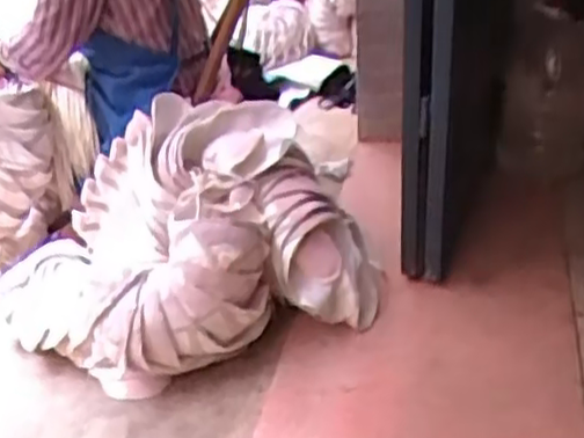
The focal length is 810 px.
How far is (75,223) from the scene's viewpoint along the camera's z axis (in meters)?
1.542

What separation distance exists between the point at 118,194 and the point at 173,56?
1.271ft

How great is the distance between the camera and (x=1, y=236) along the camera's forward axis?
1.723m

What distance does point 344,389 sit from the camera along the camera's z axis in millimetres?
1374

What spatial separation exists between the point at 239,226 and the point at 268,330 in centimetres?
25.9

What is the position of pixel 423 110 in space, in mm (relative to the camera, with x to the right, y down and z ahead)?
(239, -197, 1468)

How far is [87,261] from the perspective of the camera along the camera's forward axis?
5.062 feet

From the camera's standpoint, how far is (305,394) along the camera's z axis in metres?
1.342

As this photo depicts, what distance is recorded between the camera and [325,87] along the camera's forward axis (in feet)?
8.997

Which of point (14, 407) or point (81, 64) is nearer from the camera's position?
point (14, 407)

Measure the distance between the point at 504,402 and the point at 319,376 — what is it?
1.100ft

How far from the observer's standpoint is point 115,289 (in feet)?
4.385

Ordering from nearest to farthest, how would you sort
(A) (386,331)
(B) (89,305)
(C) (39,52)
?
(B) (89,305) < (A) (386,331) < (C) (39,52)

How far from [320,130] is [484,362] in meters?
1.202

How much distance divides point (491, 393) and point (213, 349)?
0.498 m

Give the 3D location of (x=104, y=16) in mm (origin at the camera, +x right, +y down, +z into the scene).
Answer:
(-391, -422, 1684)

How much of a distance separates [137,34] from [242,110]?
1.058 feet

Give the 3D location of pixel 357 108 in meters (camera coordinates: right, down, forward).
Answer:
(0.199, -0.337, 2.457)

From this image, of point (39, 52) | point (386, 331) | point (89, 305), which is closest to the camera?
point (89, 305)

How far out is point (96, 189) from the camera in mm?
1503

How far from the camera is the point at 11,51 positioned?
1735mm

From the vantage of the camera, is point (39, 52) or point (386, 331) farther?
point (39, 52)
